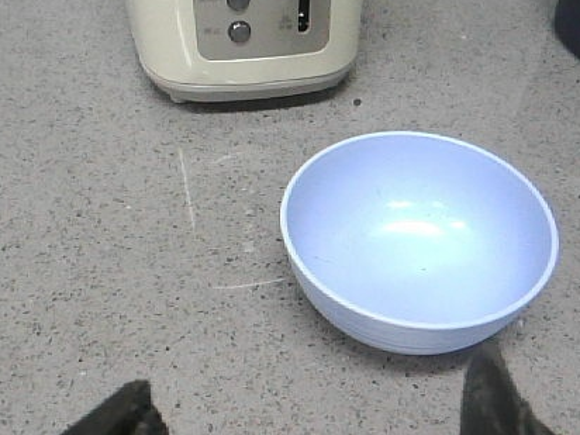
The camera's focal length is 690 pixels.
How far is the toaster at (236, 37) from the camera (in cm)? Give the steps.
True size ≈ 14.3 cm
Edges: (134, 37), (358, 37)
Apparent size = 358 - 134 = 224 px
Depth = focal length · true size / apparent size = 690 · 14.3 / 224 = 44.0 cm
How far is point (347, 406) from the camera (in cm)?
32.9
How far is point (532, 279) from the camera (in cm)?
32.3
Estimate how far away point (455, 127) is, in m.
0.473
